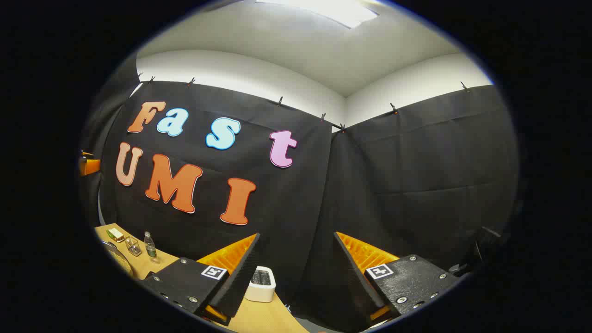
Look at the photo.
Operator: Find which of point [374, 201] and point [366, 90] lies farther from the camera.
Robot: That would be point [366, 90].
Operator: What's the z-distance of point [264, 105] from the camera? (in centimetres) A rough figure will do.
Robot: I'd estimate 89 cm.
Operator: How much distance separates the camera from point [287, 120]? (in centimetres) A rough figure will do.
Robot: The depth is 95 cm.
Operator: Between point [264, 105] and point [366, 90], what's the distance? (in centimetres) A rough figure will do.
Robot: Somewhere around 151 cm.
